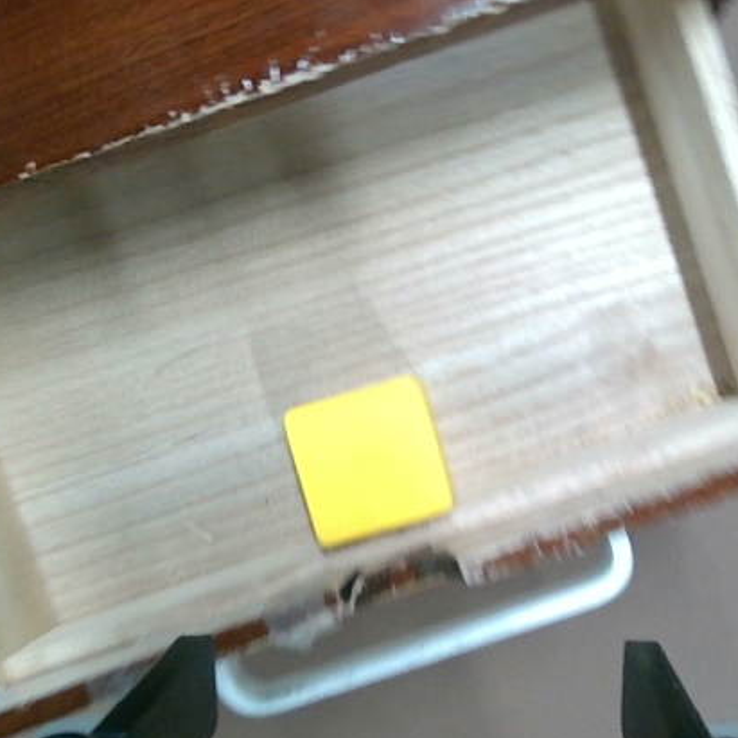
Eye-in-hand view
(1) Which of the yellow block near x=365, y=446 or the handle survives longer if the picture is cropped downward from its top?
Solution: the handle
(2) Going straight to the handle from the yellow block near x=365, y=446, does the wrist move toward the image's right or left side?
Solution: left
(3) If the handle rolls and bumps the yellow block near x=365, y=446, does the yellow block near x=365, y=446 get pushed right or left as the camera sees it?
Solution: right
(4) After a quarter turn clockwise of the image, which of the handle or the yellow block near x=365, y=446 lies closer to the right edge?
Solution: the yellow block
